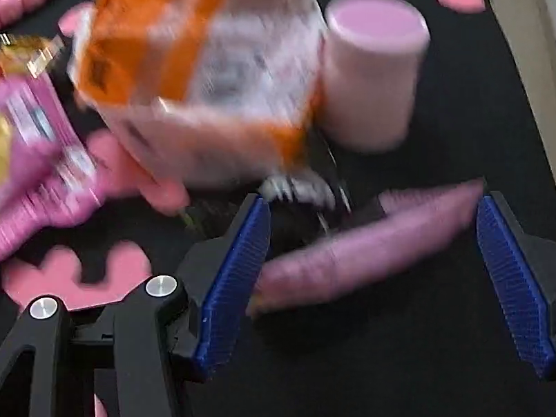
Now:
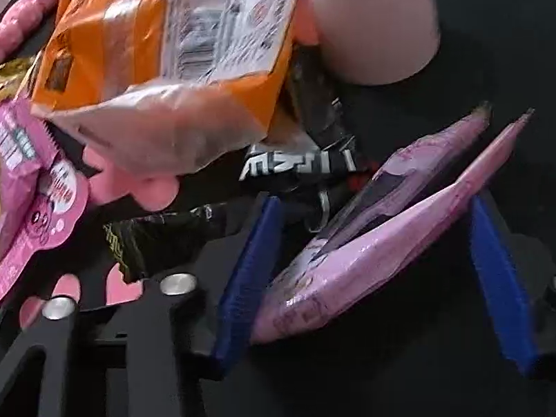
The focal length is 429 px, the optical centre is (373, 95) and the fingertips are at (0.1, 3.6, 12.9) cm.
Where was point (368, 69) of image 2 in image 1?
[355, 138]
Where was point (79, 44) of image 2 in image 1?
[114, 49]
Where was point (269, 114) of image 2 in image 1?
[293, 156]
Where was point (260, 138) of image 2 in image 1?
[284, 172]
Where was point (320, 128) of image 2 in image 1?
[325, 175]
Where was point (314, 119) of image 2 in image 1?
[317, 166]
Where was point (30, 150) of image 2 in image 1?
[48, 129]
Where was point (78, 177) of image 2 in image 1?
[95, 165]
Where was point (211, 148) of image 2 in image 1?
[241, 172]
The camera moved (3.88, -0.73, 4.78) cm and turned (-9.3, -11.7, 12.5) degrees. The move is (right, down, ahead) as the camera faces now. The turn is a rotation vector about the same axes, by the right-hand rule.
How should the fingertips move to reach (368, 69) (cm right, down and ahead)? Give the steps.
Same point in image 1: (355, 138)
Lens distortion: small
Without the rotation = (355, 138) rotated by (9.3, 11.7, -12.5) degrees = (445, 62)
Disparity in x = 445 - 368 = 77 px
Pixels from centre = 445 - 373 = 72 px
Depth = (focal length * move right - pixels from centre * move ahead) / disparity = (429 * 3.88 - 72 * 4.78) / 77 = (1664.52 - 344.16) / 77 = 1320.36 / 77 = 17.1 cm
Right of the camera = (x - centre x) * depth / focal length = (368 - 373) * 17.1 / 429 = -0.2 cm
Down from the camera = (y - centre y) * depth / focal length = (69 - 95) * 17.1 / 429 = -1.0 cm
Offset = (right, down, depth) - fingertips = (-0.2, -1.0, 17.1) - (0.1, 3.6, 12.9) = (-0.3, -4.6, 4.2) cm
Is that point where the fingertips would close? no
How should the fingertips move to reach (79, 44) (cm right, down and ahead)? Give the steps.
Same point in image 1: (114, 49)
Lens distortion: too large to triangulate
Depth ≈ 16.1 cm
Right of the camera ≈ -13.5 cm
Down from the camera ≈ -2.4 cm
Offset = (right, down, depth) - fingertips = (-13.5, -2.4, 16.1) - (0.1, 3.6, 12.9) = (-13.6, -6.0, 3.2) cm
Is that point where the fingertips would close? no
